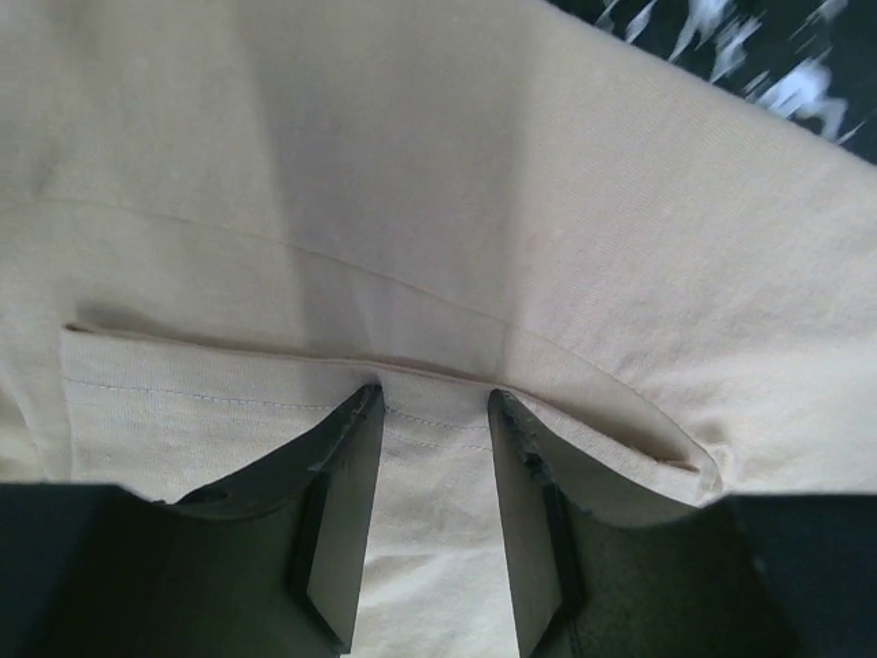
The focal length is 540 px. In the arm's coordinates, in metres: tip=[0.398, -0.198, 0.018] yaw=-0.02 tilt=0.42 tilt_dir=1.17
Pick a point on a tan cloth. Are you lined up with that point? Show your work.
Tan cloth: at (288, 202)
Going straight down, the gripper lands at: (431, 396)
Offset right in the image ≈ -0.033 m
Offset up in the image ≈ 0.055 m
Image right, in the arm's axes = (cos(yaw), sin(yaw)) = (cos(-0.02), sin(-0.02)) = (1.000, -0.020)
Image up, in the arm's axes = (-sin(yaw), cos(yaw)) = (0.020, 1.000)
Move = offset right · image right + offset up · image up = -0.033 · (1.000, -0.020) + 0.055 · (0.020, 1.000) = (-0.032, 0.056) m
New position = tip + move = (0.398, -0.198) + (-0.032, 0.056) = (0.366, -0.142) m
Distance to move = √((-0.032)² + 0.056²) = 0.064 m
Lined up (within 0.02 m)? 0.064 ≥ 0.02, so no
